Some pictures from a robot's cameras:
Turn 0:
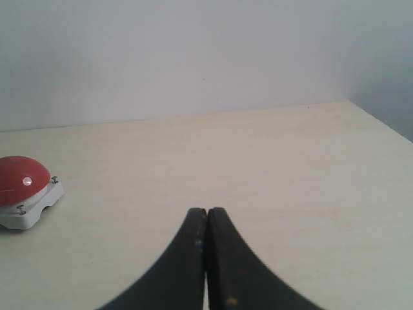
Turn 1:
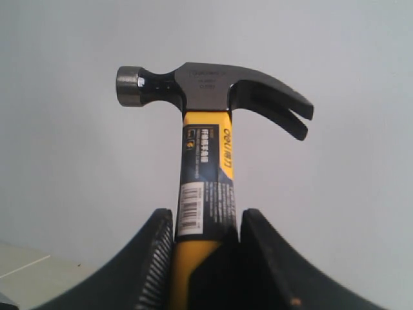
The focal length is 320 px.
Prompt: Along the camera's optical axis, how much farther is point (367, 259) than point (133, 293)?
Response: 44.5 centimetres

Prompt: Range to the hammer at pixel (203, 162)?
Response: 11.9 centimetres

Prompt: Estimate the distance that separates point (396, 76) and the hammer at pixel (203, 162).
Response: 43.2 centimetres

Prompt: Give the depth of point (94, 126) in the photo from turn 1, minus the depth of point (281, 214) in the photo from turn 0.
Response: 25.8 centimetres

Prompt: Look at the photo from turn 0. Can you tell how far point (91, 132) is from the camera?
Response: 65.3 centimetres

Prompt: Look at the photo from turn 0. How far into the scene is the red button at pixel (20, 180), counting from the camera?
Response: 39.5 centimetres

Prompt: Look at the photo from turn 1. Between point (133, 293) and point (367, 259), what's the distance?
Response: 54.4 centimetres

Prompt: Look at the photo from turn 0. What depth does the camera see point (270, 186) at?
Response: 46.7 centimetres

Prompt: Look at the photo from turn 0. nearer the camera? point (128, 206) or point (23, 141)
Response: Point (128, 206)

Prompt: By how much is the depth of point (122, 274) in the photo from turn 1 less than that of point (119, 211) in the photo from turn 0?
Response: 35.6 centimetres

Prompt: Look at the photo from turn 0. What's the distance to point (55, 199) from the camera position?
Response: 43.3 centimetres

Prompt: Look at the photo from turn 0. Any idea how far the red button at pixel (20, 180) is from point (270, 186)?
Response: 33.1 centimetres

